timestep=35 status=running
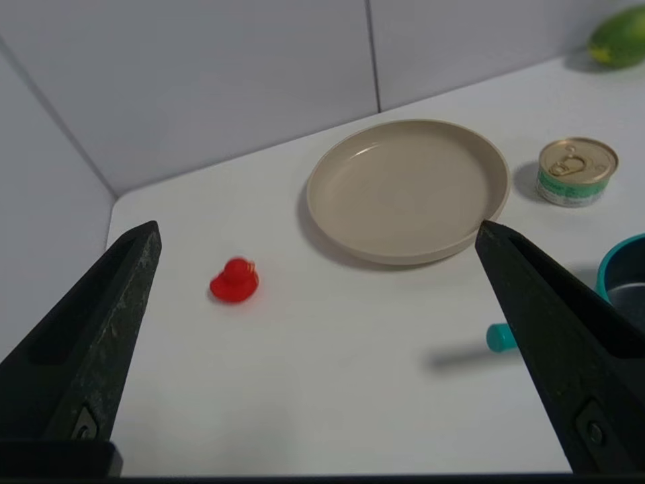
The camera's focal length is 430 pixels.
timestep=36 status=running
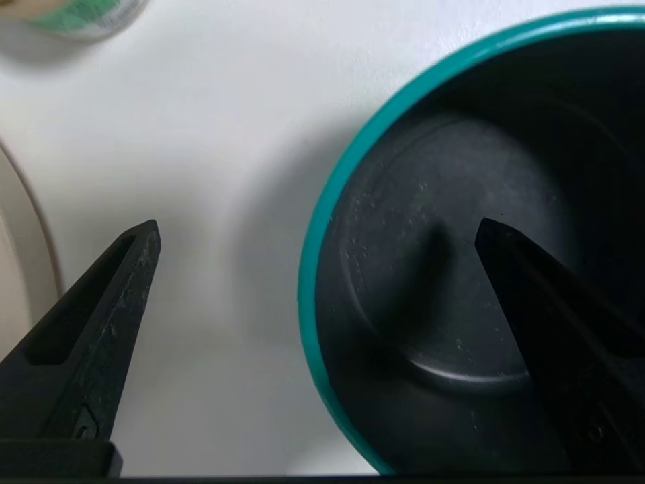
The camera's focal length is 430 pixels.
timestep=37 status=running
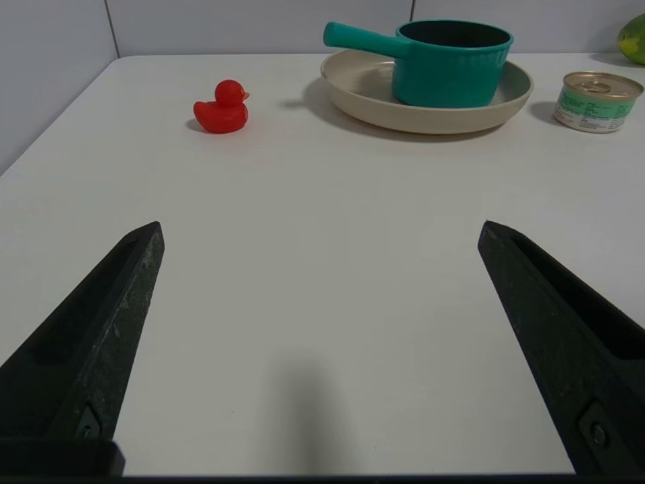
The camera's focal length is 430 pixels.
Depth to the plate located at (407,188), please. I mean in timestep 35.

Looks like 499 millimetres.

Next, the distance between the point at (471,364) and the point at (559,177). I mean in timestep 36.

Roughly 70 millimetres.

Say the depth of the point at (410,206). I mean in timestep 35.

Close to 480 millimetres.

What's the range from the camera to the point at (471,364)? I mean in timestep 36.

Close to 161 millimetres.

